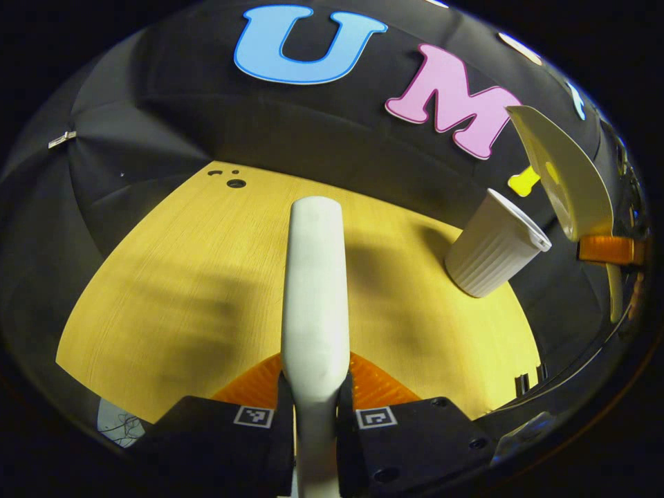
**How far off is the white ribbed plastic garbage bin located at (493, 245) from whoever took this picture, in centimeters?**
Approx. 37.5 centimeters

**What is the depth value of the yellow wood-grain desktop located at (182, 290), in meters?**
Approx. 0.263 meters

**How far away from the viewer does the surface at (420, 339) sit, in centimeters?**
Approx. 33.0 centimeters

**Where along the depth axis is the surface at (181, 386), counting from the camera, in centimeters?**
Approx. 16.4 centimeters

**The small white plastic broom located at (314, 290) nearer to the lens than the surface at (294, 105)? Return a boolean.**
True

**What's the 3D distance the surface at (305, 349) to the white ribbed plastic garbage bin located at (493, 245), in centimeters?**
Approx. 45.3 centimeters

